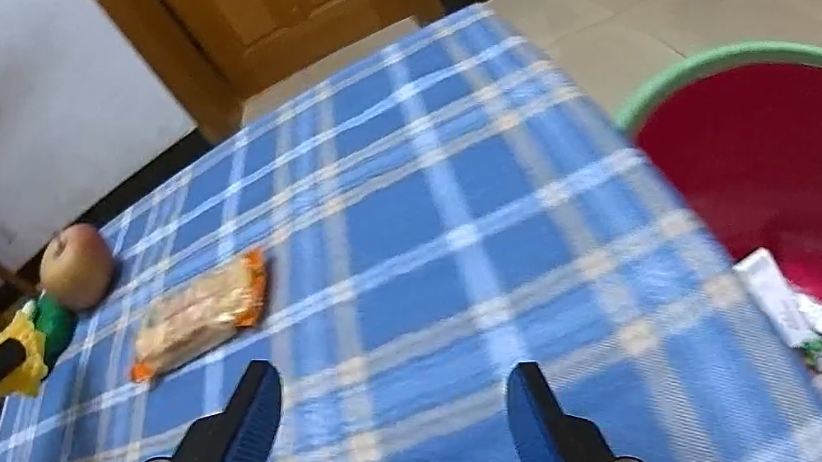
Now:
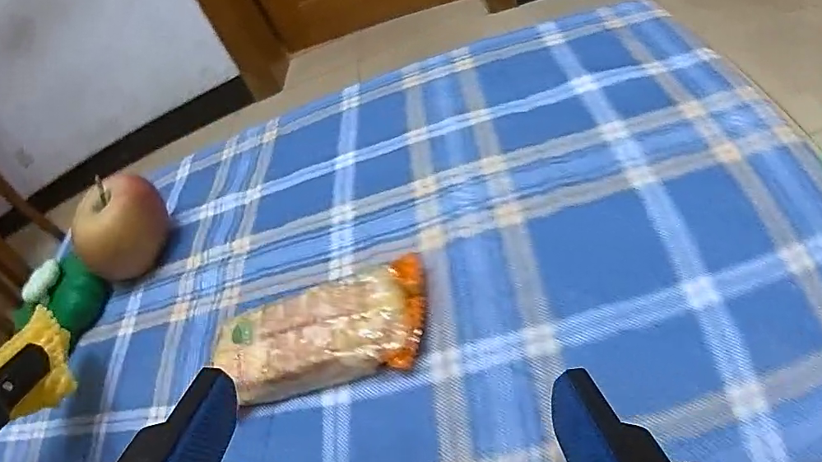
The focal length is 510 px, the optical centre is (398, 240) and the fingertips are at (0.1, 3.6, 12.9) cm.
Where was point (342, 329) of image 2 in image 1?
[210, 305]
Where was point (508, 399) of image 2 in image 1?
[318, 336]
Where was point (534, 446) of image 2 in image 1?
[332, 366]
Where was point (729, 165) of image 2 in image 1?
[507, 131]
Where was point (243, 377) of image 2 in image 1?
[150, 349]
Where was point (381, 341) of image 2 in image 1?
[234, 308]
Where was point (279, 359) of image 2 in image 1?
[172, 332]
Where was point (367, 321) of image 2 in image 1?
[226, 296]
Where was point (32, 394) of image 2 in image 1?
[12, 376]
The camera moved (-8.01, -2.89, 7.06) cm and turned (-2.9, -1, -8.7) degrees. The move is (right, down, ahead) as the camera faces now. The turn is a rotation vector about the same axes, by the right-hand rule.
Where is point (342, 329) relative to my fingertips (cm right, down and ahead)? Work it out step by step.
Same point in image 1: (210, 305)
Lens distortion: too large to triangulate
Depth ≈ 19.8 cm
Right of the camera = (x - centre x) × depth / focal length = (342 - 398) × 19.8 / 510 = -2.2 cm
Down from the camera = (y - centre y) × depth / focal length = (329 - 240) × 19.8 / 510 = 3.5 cm
From the fingertips = (right, down, depth) - fingertips = (-2.2, 3.5, 19.8) - (0.1, 3.6, 12.9) = (-2.3, -0.1, 6.9) cm
Between the fingers? no
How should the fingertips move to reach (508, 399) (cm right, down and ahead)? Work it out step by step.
Same point in image 1: (318, 336)
Lens distortion: small
Corrected for the turn = (318, 336) rotated by (2.9, 1, 8.7) degrees = (316, 297)
Disparity in x = 316 - 508 = -192 px
Pixels from centre = 316 - 398 = -82 px
Depth = (focal length × move right - pixels from centre × move ahead) / disparity = (510 × (-8.01) - (-82) × 7.06) / (-192) = (-4085.1 - (-578.92)) / (-192) = -3506.18 / (-192) = 18.3 cm
Right of the camera ≈ 4.2 cm
Down from the camera ≈ 6.0 cm
From the fingertips = (right, down, depth) - fingertips = (4.2, 6.0, 18.3) - (0.1, 3.6, 12.9) = (4.1, 2.4, 5.4) cm
Between the fingers? no
